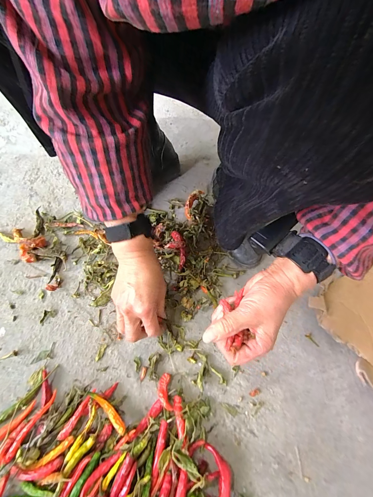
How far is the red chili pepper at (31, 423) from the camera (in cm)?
32.4
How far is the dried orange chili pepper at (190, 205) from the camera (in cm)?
53.1
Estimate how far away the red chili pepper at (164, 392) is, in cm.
35.7
